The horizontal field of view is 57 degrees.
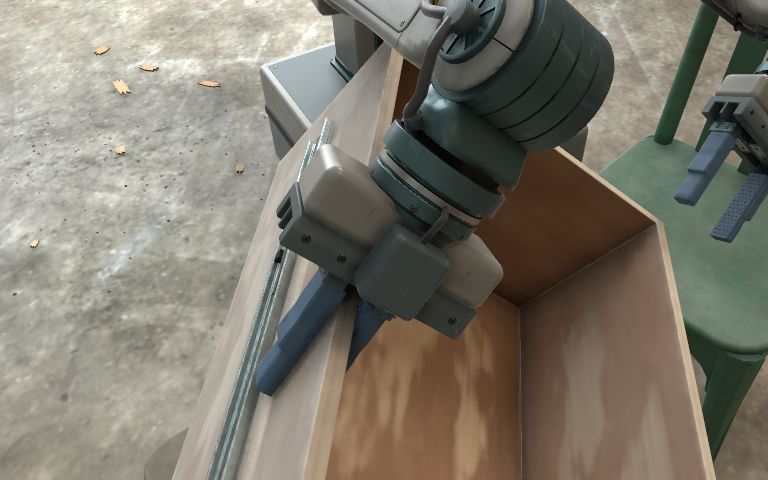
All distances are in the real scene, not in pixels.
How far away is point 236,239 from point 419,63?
1.127 m

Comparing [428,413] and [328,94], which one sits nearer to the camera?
[428,413]

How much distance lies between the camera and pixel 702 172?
25.53 inches

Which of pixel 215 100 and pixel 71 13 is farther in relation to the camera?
pixel 71 13

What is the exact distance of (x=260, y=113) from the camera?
1752 millimetres

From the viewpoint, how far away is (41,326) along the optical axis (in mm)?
1324

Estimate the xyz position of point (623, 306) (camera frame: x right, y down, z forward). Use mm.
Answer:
(223, 62, 657)

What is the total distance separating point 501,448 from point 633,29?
1593 mm

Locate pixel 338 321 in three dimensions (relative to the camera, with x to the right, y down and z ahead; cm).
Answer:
(-2.4, 4.3, 36.8)

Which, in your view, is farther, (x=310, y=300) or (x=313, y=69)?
(x=313, y=69)

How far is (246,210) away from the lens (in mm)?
1513

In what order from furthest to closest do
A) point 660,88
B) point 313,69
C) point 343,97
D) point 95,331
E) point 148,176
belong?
point 660,88 > point 148,176 > point 313,69 > point 95,331 > point 343,97

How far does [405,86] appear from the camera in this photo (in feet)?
1.953

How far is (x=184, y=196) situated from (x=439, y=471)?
1109 millimetres

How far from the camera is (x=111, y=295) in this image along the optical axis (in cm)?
136.8

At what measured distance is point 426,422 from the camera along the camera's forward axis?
62.3 cm

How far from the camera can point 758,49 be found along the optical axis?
38.47 inches

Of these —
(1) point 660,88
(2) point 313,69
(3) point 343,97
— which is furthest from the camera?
(1) point 660,88

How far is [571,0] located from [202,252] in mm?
1325

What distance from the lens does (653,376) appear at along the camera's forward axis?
1.926ft

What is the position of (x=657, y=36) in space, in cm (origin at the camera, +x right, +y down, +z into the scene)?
(73.9, -55.0, 190.1)

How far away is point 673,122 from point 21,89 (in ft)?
5.372

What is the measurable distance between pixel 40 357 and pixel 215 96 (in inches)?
32.08
